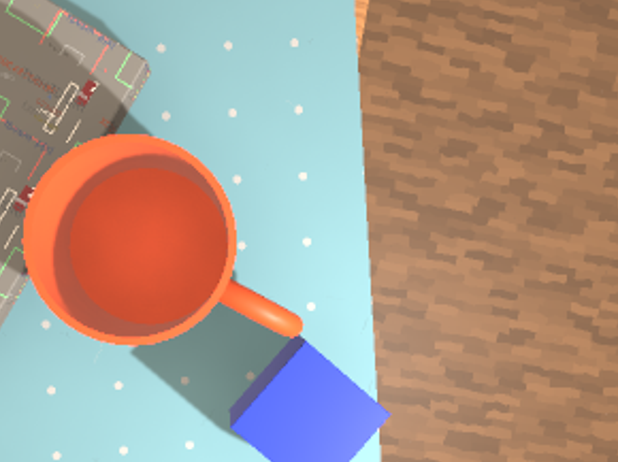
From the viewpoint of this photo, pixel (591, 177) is 109 cm away.
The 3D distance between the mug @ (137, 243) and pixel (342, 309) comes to 10 cm.
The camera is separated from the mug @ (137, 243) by 39 cm.
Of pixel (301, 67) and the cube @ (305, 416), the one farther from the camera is pixel (301, 67).
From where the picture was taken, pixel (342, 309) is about 41 cm away.
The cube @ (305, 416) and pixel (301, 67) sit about 16 cm from each other.
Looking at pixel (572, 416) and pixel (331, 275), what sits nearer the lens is pixel (331, 275).
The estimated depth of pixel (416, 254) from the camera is 106 cm.
